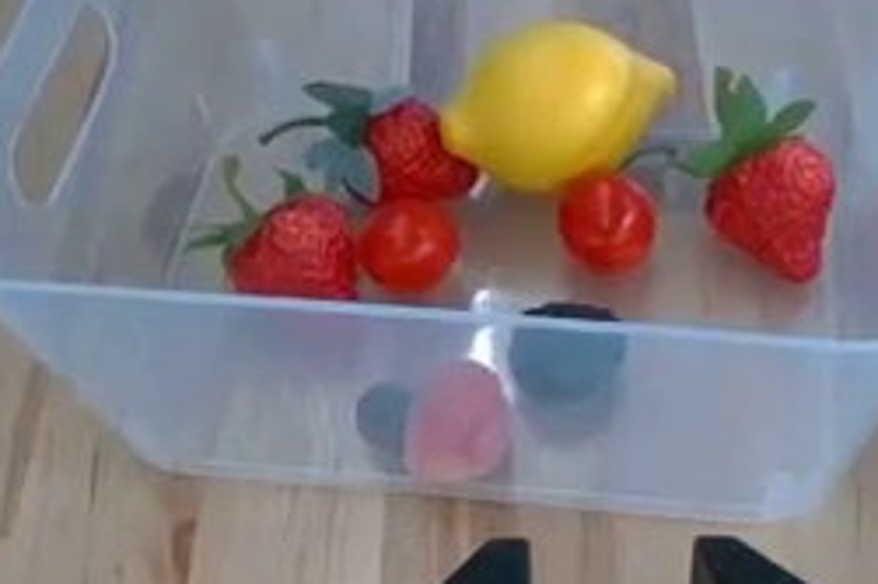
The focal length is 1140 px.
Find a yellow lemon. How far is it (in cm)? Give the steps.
Location: (547, 120)
Edges: (502, 184), (603, 33)
Size in the image = √((603 - 502)² + (184 - 33)²) = 182 px
Physical size ≈ 4.5 cm
Distance from the camera = focal length × physical size / size in the image = 1140 × 4.5 / 182 = 28.2 cm
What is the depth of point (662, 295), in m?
0.30
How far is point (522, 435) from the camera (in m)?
0.24
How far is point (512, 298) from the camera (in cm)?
29.9
